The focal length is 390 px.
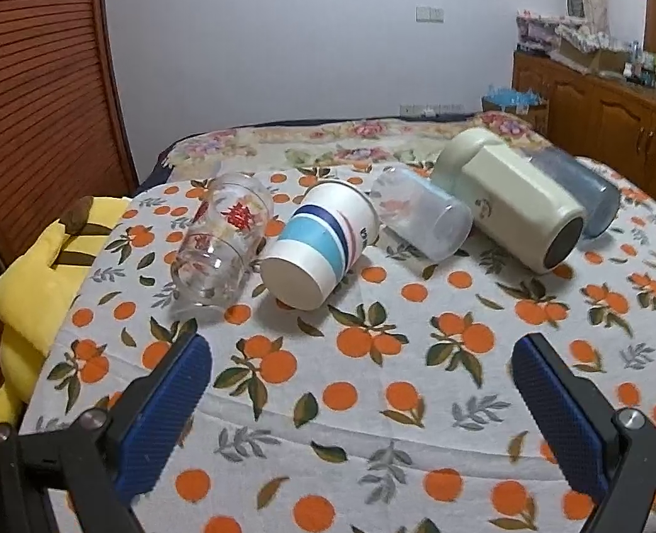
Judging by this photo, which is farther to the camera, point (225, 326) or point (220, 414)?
point (225, 326)

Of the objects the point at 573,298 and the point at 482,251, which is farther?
the point at 482,251

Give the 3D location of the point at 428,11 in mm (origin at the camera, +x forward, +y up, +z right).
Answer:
(1802, 1445, 551)

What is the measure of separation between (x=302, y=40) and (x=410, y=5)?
64.6cm

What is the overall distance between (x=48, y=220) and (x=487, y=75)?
2.394 meters

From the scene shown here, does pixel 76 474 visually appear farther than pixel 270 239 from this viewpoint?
No

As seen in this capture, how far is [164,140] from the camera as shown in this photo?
2112mm

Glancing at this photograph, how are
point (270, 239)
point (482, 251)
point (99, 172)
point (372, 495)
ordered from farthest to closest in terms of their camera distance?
point (99, 172) → point (270, 239) → point (482, 251) → point (372, 495)

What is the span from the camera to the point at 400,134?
1322 millimetres

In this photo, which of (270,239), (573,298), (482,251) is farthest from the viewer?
(270,239)

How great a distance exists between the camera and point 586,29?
59.76 inches

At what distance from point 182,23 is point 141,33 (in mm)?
252

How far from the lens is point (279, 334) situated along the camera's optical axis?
268 millimetres

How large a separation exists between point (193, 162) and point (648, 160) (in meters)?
1.759

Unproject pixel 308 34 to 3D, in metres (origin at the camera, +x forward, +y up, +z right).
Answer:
(1.843, 1.254, -0.133)

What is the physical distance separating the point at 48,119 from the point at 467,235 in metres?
0.952

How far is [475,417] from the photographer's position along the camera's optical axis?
8.02 inches

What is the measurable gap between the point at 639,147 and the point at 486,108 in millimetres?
924

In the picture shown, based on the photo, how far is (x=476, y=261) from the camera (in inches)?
12.56

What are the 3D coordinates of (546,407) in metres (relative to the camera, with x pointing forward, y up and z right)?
(0.085, -0.039, 0.056)

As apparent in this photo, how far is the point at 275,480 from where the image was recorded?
183mm

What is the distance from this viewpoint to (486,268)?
0.312 metres

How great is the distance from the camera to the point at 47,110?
0.701 meters
